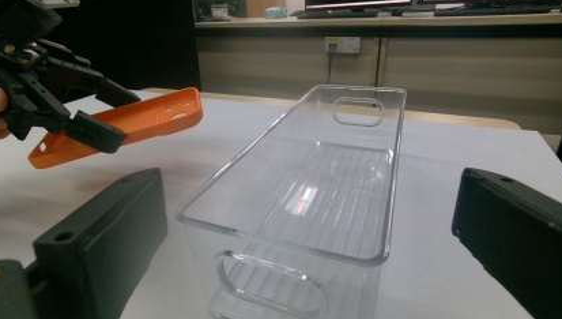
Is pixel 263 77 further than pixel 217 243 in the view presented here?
Yes

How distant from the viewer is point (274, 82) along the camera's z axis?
5.367 feet

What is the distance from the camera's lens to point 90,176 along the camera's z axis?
0.329 m

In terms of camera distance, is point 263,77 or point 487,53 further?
point 263,77

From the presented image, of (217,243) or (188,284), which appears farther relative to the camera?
(188,284)

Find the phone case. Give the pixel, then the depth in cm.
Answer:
(139, 120), 30.1 cm

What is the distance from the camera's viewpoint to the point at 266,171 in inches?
9.27

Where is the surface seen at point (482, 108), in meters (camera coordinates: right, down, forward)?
(0.929, -0.236, 1.352)

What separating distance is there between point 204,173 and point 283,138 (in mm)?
112

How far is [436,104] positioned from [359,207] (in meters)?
1.375

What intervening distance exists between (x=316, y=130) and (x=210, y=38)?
1.502 m

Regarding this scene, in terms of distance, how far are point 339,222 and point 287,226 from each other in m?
0.043

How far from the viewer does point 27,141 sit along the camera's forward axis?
1.389 ft

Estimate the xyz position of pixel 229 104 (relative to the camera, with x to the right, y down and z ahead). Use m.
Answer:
(-0.094, -0.100, 0.537)

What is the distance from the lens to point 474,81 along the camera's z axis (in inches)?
51.64

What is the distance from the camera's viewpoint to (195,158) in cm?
35.5

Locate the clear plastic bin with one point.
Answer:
(313,192)

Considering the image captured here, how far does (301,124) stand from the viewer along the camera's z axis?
30.2cm

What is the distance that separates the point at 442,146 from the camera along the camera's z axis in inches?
13.82
